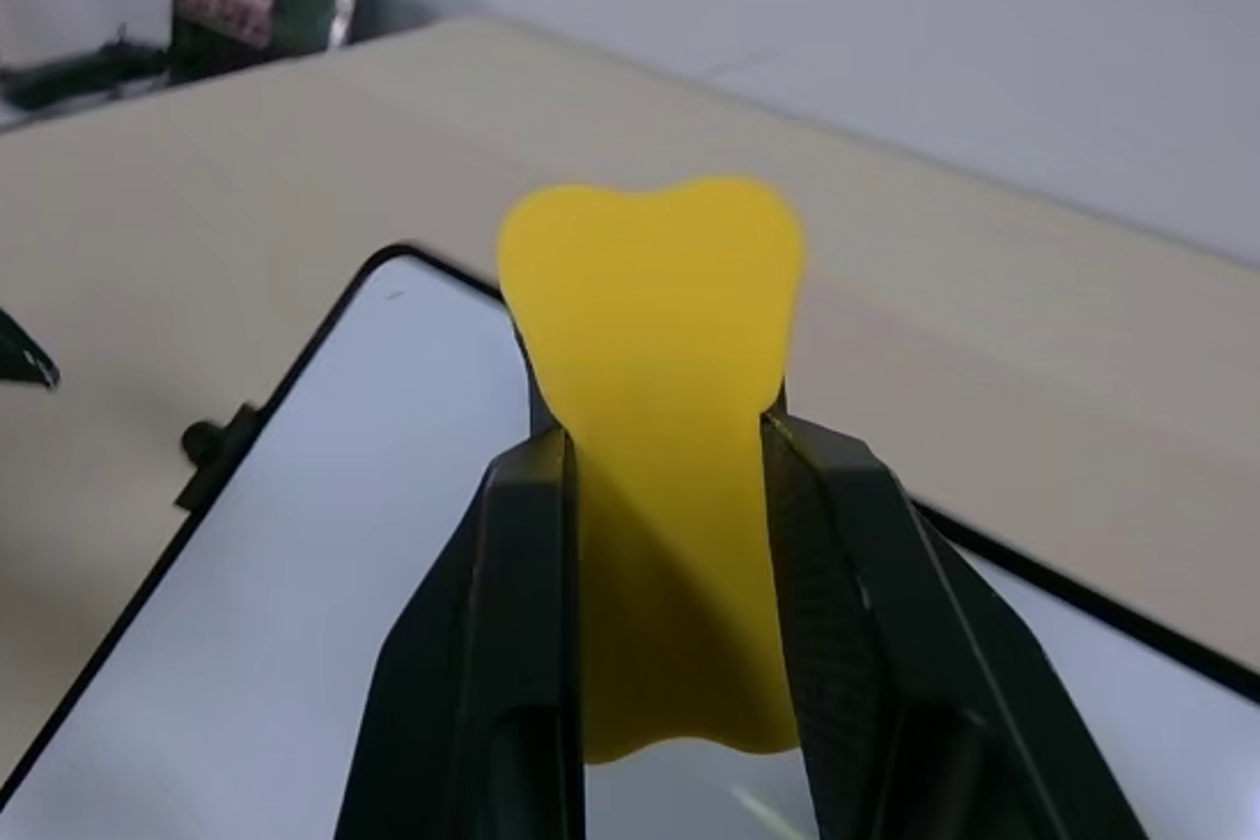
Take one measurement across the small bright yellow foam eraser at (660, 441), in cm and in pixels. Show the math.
True span ~ 6.0 cm
Endpoints: (647, 192), (677, 735)
Span in pixels = sqrt((677 - 647)**2 + (735 - 192)**2) = 544 px
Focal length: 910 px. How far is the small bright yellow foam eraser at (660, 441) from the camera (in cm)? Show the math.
Distance = focal length * true span / span in pixels = 910 * 6.0 / 544 = 10.0 cm
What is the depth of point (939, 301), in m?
0.444
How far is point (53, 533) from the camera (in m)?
0.314
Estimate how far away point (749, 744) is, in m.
0.096
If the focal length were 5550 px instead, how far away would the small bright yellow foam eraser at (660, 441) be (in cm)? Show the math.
Distance = focal length * true span / span in pixels = 5550 * 6.0 / 544 = 61.2 cm
